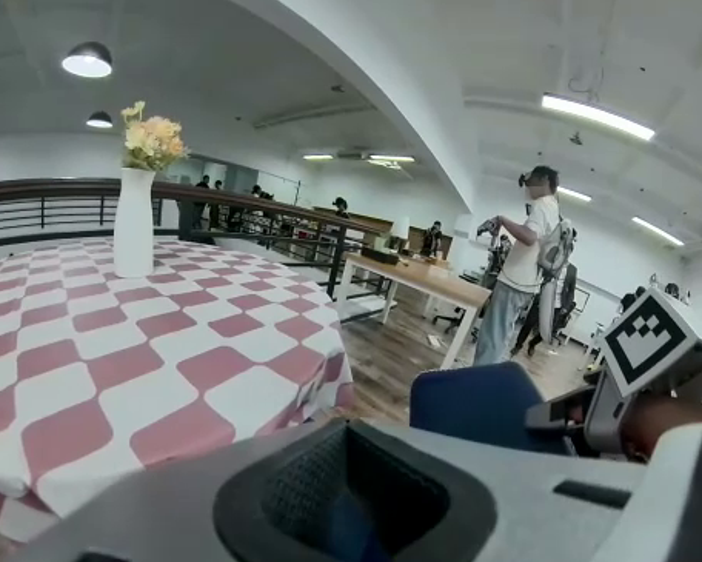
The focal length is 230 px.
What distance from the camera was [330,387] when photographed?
1.361 ft

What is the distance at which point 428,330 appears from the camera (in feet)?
9.21

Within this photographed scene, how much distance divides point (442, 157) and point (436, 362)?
113.71 inches

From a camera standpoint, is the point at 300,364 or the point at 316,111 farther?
the point at 316,111

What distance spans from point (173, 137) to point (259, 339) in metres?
0.45

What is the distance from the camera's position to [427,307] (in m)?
3.33

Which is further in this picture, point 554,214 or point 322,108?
point 322,108

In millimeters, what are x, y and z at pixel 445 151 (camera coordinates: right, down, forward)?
(1417, -1978, 3237)

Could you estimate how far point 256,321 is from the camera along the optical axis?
390 millimetres

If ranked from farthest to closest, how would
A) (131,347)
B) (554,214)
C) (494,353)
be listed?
(494,353), (554,214), (131,347)

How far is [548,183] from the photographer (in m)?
1.29

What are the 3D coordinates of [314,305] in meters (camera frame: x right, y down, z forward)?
(-0.084, 0.057, 0.537)

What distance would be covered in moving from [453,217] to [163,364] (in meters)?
6.50

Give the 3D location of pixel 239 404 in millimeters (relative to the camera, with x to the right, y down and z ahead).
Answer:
(-117, 126, 208)

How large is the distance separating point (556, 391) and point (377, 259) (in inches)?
99.09

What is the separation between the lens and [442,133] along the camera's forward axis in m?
2.98

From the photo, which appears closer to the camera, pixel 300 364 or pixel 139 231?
pixel 300 364

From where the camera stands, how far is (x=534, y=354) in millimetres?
2939

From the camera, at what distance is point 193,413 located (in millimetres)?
177

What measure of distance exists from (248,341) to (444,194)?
6426mm

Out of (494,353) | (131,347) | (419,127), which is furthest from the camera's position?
(419,127)

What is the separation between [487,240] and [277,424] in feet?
20.71

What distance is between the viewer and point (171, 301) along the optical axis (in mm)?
370
